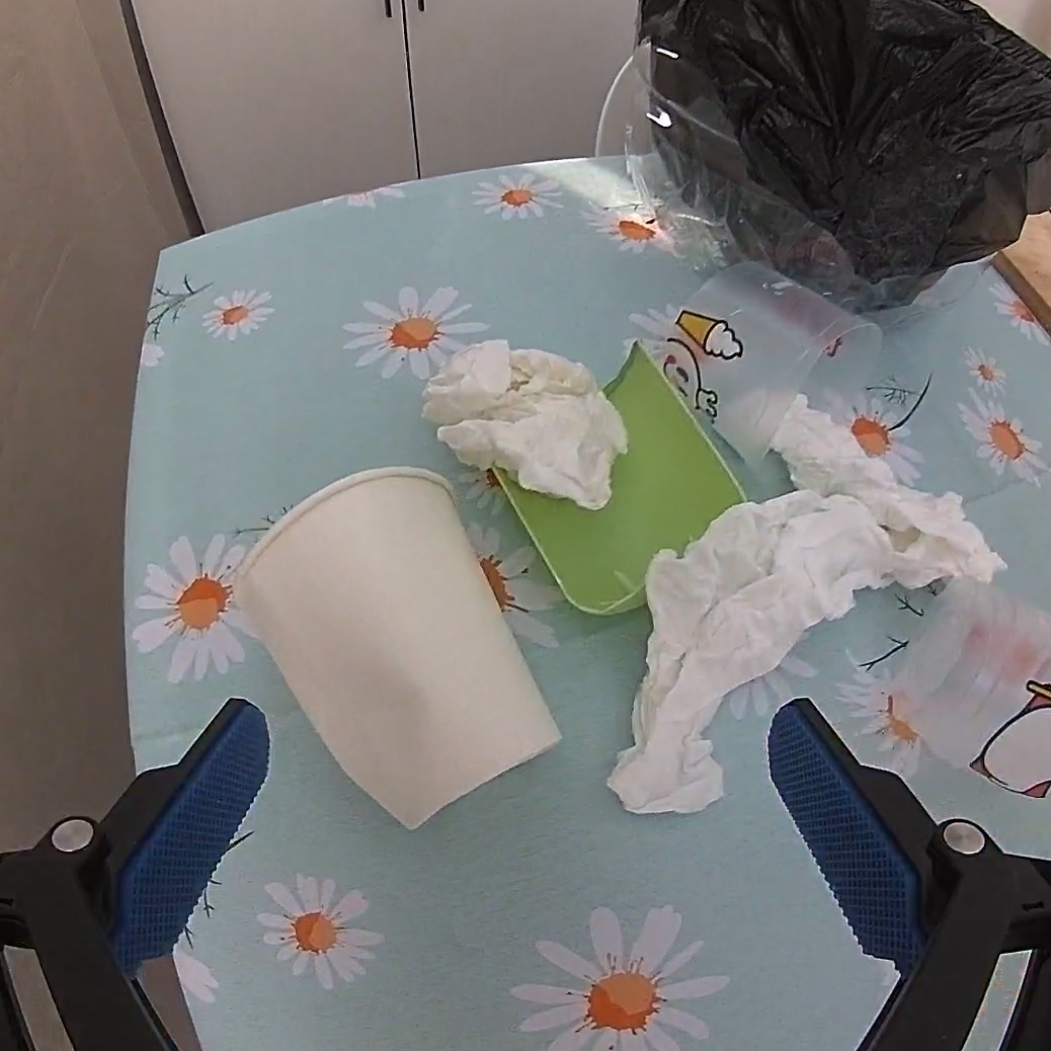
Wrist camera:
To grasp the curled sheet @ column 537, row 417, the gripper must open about 7.4 cm.
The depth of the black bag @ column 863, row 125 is 17.4 cm.
